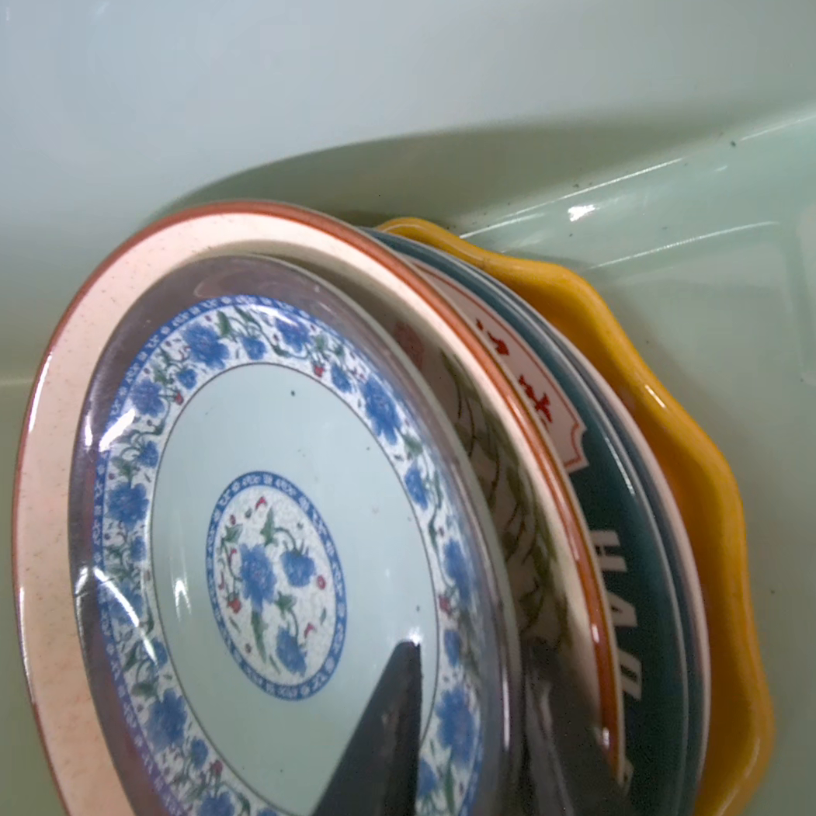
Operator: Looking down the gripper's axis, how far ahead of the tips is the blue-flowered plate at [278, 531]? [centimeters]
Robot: Around 3.9 cm to go.
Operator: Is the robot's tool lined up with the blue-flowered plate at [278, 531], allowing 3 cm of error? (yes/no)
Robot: no
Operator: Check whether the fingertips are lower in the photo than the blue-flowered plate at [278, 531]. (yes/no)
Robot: Yes.
